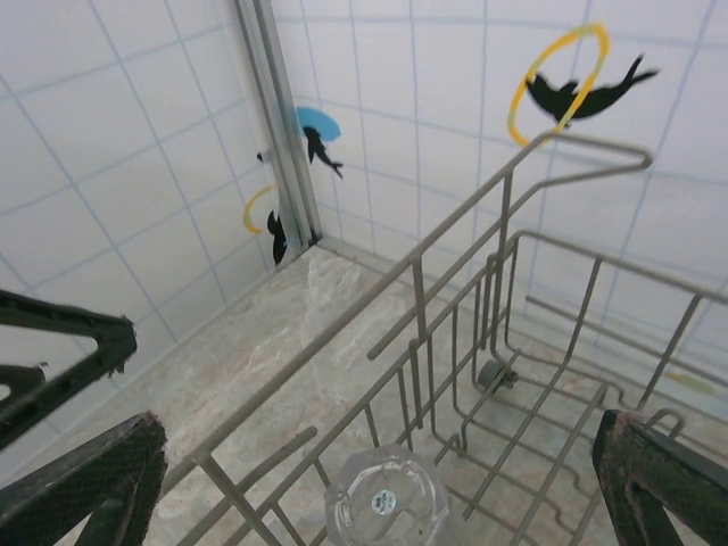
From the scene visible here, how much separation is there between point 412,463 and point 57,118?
1.355ft

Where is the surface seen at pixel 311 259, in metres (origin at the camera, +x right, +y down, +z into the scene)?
(-0.078, -0.019, 0.610)

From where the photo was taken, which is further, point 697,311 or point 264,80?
point 264,80

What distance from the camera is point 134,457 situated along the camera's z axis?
8.4 cm

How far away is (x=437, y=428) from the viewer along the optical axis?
40.3 cm

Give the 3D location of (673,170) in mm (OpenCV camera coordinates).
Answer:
(229, -78, 330)

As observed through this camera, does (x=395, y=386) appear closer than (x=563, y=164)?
No

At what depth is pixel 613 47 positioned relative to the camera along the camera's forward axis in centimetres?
30.9

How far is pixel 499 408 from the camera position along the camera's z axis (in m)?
0.41

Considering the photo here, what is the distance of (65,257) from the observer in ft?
1.43

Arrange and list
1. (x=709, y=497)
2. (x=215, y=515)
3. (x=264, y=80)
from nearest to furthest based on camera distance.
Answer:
(x=709, y=497), (x=215, y=515), (x=264, y=80)

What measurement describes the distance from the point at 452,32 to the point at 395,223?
0.786ft

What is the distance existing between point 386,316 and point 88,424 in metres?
0.33

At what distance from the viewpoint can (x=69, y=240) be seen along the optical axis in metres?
0.43

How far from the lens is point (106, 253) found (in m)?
0.47

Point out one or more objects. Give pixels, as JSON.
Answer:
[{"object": "upturned clear glass", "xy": [388, 503]}]

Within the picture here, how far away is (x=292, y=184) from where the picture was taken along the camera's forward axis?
1.999 feet

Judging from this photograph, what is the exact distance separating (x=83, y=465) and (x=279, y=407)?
1.262ft
